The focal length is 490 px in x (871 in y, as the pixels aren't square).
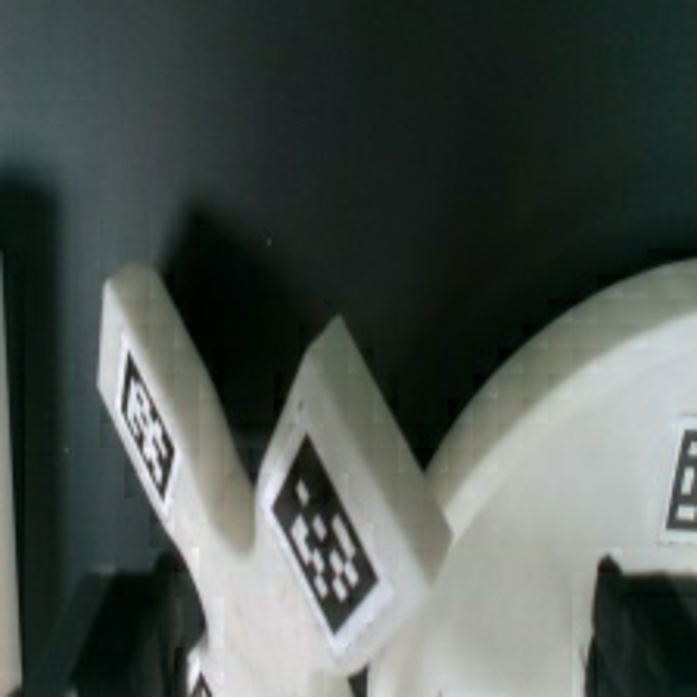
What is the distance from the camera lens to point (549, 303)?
13.9 cm

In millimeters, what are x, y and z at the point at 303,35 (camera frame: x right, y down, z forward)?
(-13, -45, 127)

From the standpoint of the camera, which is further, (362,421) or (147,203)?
(147,203)

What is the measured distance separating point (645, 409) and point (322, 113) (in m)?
0.10

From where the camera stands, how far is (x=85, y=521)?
17.2cm

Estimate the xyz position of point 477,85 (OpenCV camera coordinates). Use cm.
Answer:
(3.2, -3.7, 12.6)

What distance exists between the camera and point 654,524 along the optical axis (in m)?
0.15

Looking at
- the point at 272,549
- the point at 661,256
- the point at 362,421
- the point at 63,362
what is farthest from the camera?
the point at 63,362

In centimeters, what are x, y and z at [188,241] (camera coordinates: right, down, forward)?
(-4.8, -1.7, 14.4)

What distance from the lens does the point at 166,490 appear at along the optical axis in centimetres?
13.7

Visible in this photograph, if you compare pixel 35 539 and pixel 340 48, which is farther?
pixel 35 539

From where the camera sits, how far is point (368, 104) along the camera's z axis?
0.426 ft

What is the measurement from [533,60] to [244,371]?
9.5 centimetres

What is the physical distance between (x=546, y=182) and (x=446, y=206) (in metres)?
0.03

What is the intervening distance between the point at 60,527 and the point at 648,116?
19.7 centimetres

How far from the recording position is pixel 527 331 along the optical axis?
141 mm

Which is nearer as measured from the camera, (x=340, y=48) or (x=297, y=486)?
(x=297, y=486)

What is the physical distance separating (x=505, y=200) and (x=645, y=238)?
37mm

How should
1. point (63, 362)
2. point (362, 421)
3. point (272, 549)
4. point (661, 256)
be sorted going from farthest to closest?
point (63, 362) > point (661, 256) > point (272, 549) > point (362, 421)

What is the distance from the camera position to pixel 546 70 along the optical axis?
0.407 feet

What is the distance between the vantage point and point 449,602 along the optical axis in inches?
6.42

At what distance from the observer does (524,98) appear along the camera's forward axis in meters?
0.13

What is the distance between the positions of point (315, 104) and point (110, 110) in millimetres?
57
